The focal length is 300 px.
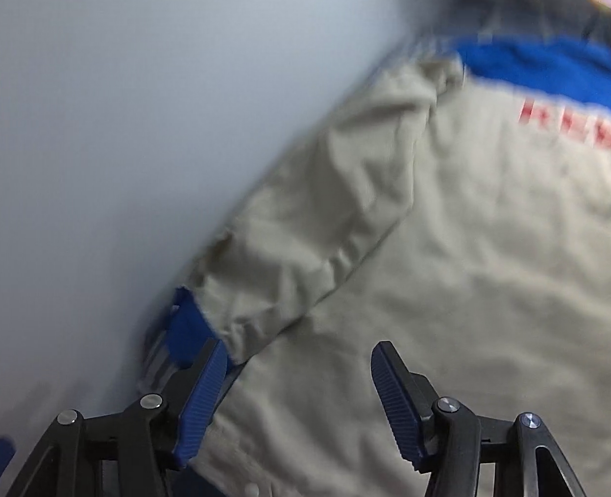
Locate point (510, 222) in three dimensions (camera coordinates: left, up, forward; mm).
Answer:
(-158, 21, 191)

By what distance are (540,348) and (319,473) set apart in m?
0.17

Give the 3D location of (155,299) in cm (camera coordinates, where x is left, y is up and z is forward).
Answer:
(17.2, -5.8, 31.0)

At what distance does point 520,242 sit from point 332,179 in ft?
0.59

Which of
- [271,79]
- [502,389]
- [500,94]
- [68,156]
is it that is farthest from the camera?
[271,79]

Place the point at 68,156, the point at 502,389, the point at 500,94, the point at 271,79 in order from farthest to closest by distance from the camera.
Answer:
the point at 271,79 > the point at 500,94 > the point at 68,156 > the point at 502,389

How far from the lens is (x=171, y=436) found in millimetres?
60

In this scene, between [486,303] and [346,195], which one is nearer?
[486,303]

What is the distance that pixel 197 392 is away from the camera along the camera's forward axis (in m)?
0.08

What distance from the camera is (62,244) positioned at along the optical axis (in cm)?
20.9

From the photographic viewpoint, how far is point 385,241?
0.747 feet

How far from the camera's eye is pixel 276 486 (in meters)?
0.16

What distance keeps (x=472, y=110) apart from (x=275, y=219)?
0.804 feet

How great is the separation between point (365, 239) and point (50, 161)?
0.28 m

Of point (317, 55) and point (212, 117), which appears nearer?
point (212, 117)

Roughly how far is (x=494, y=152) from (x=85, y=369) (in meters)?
0.48

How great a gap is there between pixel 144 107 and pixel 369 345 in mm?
280

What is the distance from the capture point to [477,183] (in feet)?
0.72

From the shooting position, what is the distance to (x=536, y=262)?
16.9 centimetres

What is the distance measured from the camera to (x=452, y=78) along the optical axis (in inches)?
11.89

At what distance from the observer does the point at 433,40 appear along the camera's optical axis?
0.39 meters

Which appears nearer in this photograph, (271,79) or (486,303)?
(486,303)

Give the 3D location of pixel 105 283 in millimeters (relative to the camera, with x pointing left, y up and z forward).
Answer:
(205, -34, 256)
